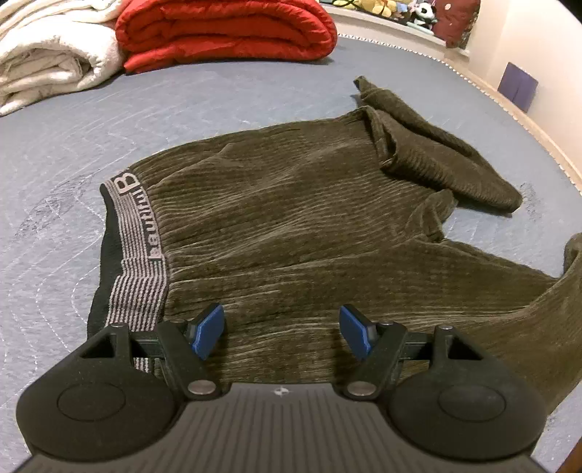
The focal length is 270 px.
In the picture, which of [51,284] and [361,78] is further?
[361,78]

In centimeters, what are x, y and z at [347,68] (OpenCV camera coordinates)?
(19.5, -52.0, 66.7)

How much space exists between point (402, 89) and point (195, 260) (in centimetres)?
71.9

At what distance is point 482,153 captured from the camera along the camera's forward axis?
0.444m

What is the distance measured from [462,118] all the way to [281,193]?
0.630 m

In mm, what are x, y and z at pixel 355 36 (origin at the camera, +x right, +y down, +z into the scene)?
(371, -1047, 1035)

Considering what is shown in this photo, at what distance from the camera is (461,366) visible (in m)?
0.061

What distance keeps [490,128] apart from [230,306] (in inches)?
32.93

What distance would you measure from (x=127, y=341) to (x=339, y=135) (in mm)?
386

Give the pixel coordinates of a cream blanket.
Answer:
(47, 54)

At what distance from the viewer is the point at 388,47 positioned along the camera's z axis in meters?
1.009

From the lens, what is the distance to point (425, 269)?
0.230m

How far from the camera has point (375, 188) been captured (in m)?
0.307

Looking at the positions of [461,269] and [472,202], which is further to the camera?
[472,202]

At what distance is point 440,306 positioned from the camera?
214mm

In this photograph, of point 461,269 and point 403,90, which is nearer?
point 461,269

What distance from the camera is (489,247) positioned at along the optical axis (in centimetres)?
27.1

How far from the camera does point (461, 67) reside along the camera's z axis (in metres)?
1.023
